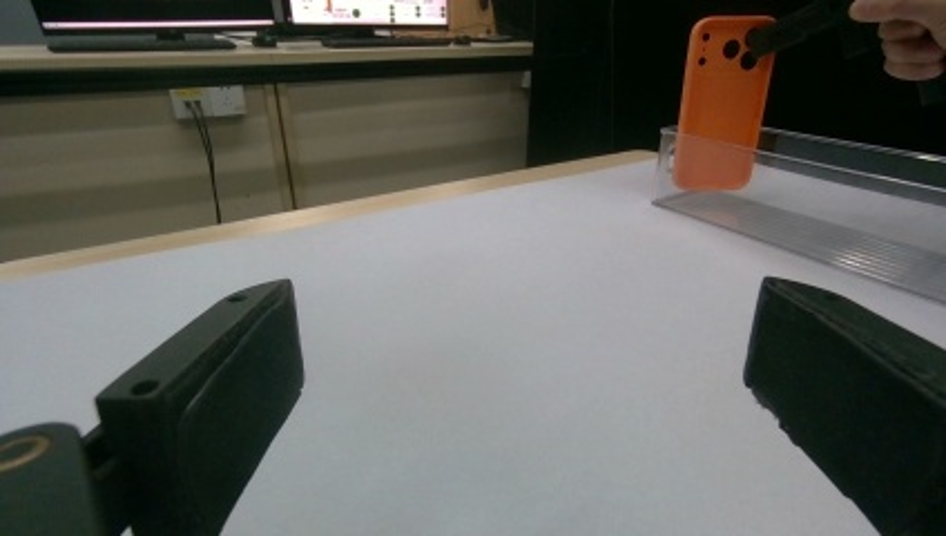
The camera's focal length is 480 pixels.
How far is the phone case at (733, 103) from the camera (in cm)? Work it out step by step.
Actual span ~ 7.5 cm
Opposite edges: (681, 97), (763, 107)
Span in the image = sqrt((763 - 681)**2 + (107 - 97)**2) = 83 px
Depth = focal length * actual span / span in the image = 480 * 7.5 / 83 = 43.4 cm
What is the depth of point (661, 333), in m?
0.280
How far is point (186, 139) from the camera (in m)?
1.231
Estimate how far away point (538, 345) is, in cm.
26.8
